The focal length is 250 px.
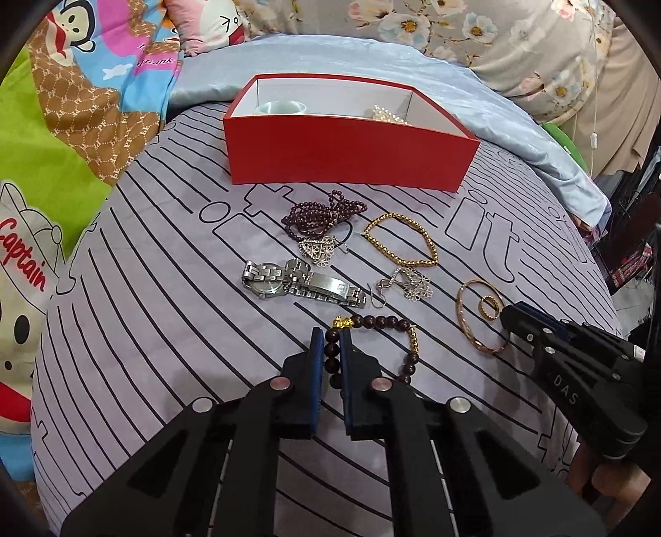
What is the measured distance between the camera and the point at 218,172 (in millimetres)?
216

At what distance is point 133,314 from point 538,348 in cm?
25.5

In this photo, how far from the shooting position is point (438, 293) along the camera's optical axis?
0.17 m

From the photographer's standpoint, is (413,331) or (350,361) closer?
(350,361)

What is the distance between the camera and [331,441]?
0.362 ft

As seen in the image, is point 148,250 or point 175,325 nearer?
point 175,325

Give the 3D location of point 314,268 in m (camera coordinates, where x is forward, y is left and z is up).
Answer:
(0.170, 0.011, 0.000)

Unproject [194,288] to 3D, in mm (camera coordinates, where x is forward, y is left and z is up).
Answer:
(148, 88, -13)

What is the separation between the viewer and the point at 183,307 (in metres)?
0.14

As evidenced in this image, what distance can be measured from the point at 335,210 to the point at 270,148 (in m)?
0.07

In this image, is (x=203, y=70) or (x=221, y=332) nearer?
(x=221, y=332)

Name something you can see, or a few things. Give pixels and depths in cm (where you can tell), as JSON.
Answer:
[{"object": "gold bead bracelet", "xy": [403, 240]}, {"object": "dark bead bracelet", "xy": [380, 321]}, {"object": "pale green bangle", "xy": [281, 108]}, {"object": "steel watch", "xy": [298, 283], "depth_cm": 15.9}, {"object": "open red box", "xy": [347, 157], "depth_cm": 19.9}, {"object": "purple bead strand", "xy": [318, 215]}]

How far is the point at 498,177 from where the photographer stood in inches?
11.33

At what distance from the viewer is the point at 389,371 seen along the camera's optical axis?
0.447 feet

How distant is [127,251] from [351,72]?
1.626ft

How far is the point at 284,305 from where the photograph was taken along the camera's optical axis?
15.2 centimetres

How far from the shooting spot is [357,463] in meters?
0.10

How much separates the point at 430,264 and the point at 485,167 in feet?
0.77
